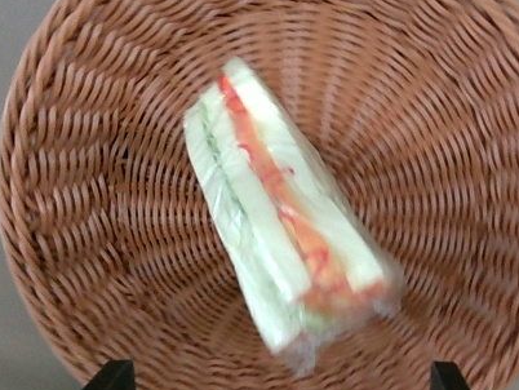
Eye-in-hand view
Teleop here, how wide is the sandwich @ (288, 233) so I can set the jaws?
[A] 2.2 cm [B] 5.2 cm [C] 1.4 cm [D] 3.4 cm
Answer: B
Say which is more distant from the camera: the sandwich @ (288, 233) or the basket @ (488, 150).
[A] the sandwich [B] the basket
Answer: B
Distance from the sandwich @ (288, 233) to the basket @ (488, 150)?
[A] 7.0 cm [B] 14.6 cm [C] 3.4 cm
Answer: B
